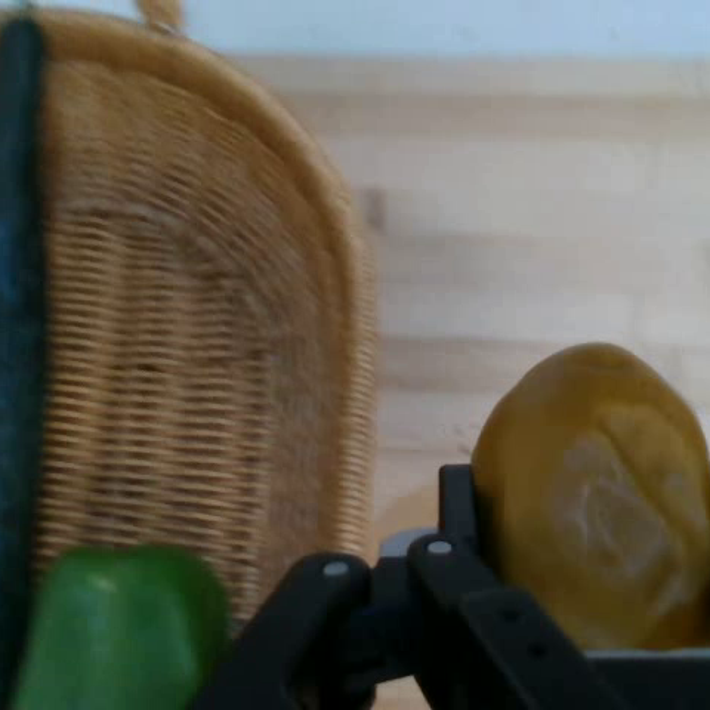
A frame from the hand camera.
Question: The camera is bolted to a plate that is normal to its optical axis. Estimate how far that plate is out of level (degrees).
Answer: 21

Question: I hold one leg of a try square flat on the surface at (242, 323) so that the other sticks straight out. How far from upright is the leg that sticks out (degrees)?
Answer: 4

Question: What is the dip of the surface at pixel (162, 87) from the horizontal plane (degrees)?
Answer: 77

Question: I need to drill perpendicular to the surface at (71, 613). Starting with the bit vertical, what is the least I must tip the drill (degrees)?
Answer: 3

